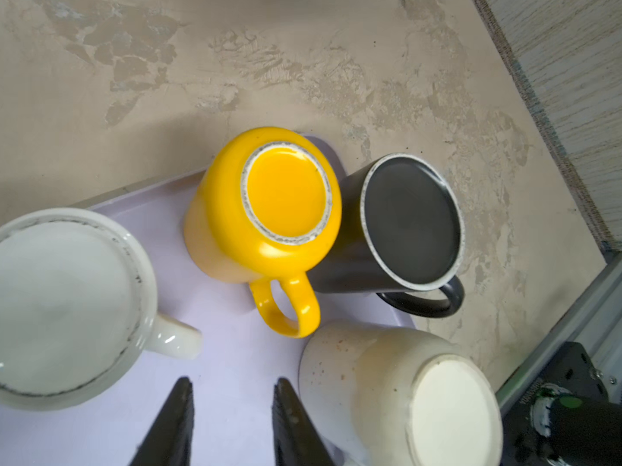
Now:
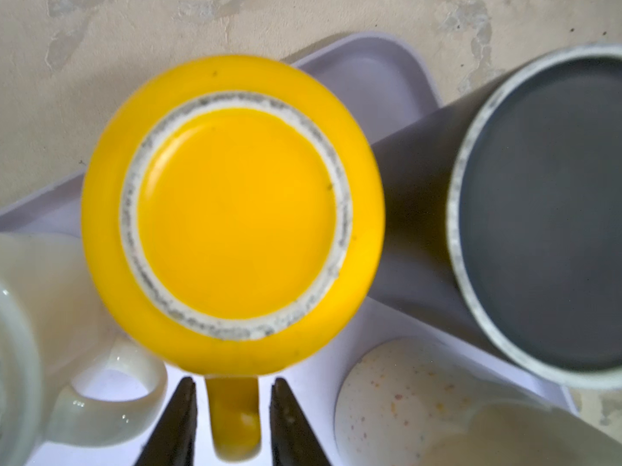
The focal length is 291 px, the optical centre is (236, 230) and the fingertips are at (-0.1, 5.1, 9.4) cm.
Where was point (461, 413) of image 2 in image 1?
[373, 336]
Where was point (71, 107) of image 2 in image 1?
[120, 150]
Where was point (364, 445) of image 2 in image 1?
[322, 377]
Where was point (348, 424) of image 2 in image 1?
[310, 373]
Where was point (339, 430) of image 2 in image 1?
[302, 384]
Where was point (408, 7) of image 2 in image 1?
[328, 123]
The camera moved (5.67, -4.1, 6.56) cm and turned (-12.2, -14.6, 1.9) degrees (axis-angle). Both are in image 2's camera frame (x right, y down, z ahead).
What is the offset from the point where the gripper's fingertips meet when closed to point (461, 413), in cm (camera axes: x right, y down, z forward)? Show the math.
Same point in image 1: (373, 336)
Lens distortion: small
Without the rotation = (373, 336) rotated by (12.2, 14.6, -1.9) degrees = (470, 275)
Disparity in y = 275 - 413 = -138 px
Pixels from centre = 275 - 230 = 45 px
Depth = (focal length * move down - pixels from centre * move ahead) / disparity = (291 * (-4.1) - 45 * 6.56) / (-138) = (-1193.1 - 295.2) / (-138) = -1488.3 / (-138) = 10.8 cm
Right of the camera: about 8.4 cm
Down from the camera: about 6.4 cm
Offset = (right, down, depth) - fingertips = (8.4, 6.4, 10.8) - (-0.1, 5.1, 9.4) = (8.5, 1.3, 1.4) cm
If I closed now, would that point be between the fingertips? no
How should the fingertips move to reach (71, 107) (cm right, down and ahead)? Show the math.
Same point in image 1: (120, 150)
Lens distortion: small
Without the rotation = (120, 150) rotated by (12.2, 14.6, -1.9) degrees = (190, 89)
Disparity in x = 190 - 71 = 119 px
Pixels from centre = 190 - 236 = -46 px
Depth = (focal length * move right - pixels from centre * move ahead) / disparity = (291 * 5.67 - (-46) * 6.56) / 119 = (1649.97 - (-301.76)) / 119 = 1951.73 / 119 = 16.4 cm
Right of the camera: about -9.3 cm
Down from the camera: about -6.5 cm
Offset = (right, down, depth) - fingertips = (-9.3, -6.5, 16.4) - (-0.1, 5.1, 9.4) = (-9.2, -11.6, 7.0) cm
If I closed now, would that point be between the fingertips? no
